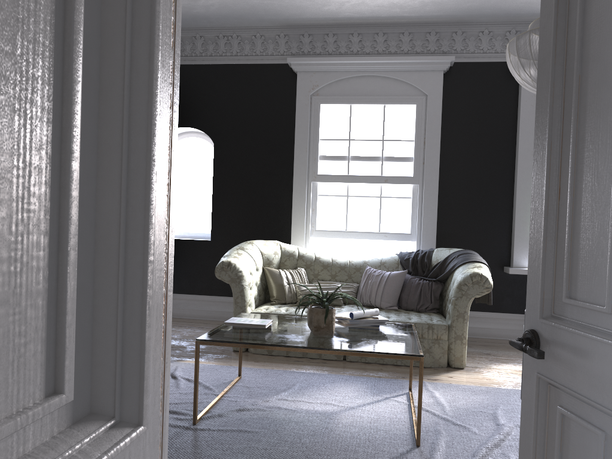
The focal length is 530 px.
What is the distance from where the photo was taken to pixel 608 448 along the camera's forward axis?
4.30 feet

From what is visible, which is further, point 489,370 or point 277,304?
point 277,304

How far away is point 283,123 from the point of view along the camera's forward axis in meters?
7.02

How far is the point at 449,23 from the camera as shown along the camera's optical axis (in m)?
6.57

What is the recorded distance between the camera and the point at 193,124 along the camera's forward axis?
721cm

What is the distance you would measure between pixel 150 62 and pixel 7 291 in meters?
0.33

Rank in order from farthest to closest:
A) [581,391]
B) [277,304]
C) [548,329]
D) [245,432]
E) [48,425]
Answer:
[277,304] > [245,432] > [548,329] > [581,391] > [48,425]

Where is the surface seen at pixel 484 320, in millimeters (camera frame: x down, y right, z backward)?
(1006, 2245, -6670)

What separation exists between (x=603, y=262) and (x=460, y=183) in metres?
5.54

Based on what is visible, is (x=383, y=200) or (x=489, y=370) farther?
(x=383, y=200)

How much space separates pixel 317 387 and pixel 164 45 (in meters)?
3.92

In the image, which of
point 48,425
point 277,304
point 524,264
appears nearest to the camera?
point 48,425

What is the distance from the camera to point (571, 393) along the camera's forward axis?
1.43 metres

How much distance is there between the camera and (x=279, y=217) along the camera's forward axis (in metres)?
7.06

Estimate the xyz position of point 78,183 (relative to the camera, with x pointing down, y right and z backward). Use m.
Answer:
(-0.06, -0.25, -0.58)

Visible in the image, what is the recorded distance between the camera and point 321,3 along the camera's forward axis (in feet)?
20.2

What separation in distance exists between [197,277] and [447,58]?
4.28 meters

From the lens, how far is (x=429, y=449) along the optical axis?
10.5 feet

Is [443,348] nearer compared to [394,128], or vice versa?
[443,348]

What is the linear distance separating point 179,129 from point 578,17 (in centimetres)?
644

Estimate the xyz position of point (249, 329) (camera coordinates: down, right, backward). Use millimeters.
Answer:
(641, -405, -3796)

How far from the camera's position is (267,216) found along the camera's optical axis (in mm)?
7083

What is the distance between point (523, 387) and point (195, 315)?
5.98m
